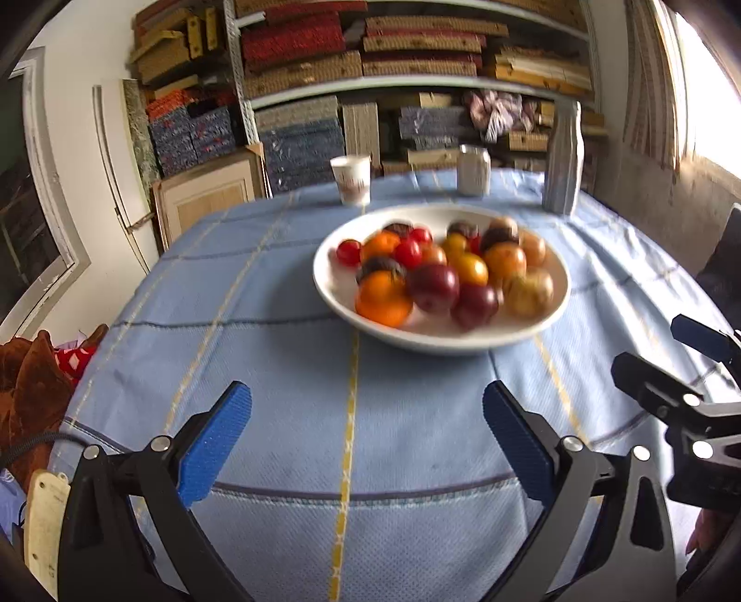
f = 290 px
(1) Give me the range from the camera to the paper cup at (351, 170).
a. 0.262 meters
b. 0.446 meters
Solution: b
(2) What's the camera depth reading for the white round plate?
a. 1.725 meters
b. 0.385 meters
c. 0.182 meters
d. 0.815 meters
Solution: c
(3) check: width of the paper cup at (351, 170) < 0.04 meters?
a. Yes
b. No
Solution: b
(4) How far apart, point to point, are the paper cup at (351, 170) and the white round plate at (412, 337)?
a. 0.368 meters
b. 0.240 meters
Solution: a
